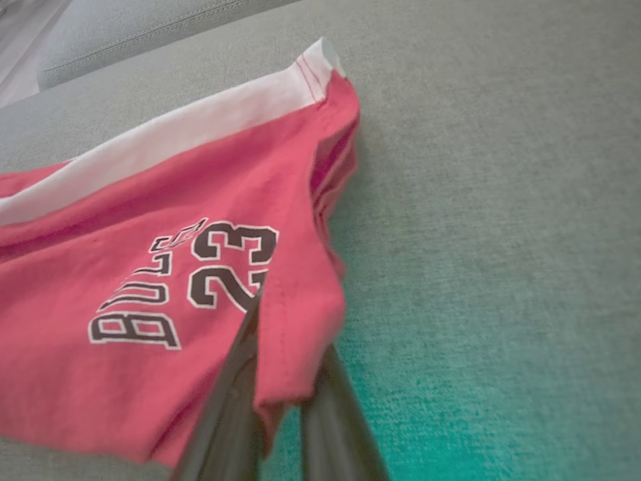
Prompt: Is pixel (x=250, y=244) set back farther from the camera than pixel (x=21, y=44)? Reply YES or NO.
Response: NO.

Prompt: From where the camera is, is pixel (x=253, y=139) the more distant one compared to pixel (x=19, y=146)? Reply YES or NO.
Response: NO.

Prompt: Can you estimate how far pixel (x=160, y=65) is from pixel (x=253, y=139) in m? Just the number.
Response: 0.177

Prompt: Give the depth of pixel (x=160, y=65) relative to the camera. Give it in m. Just the number.
Response: 0.255

Prompt: How far away from the viewer does pixel (x=52, y=461) sit in m? Just the number.
Response: 0.102

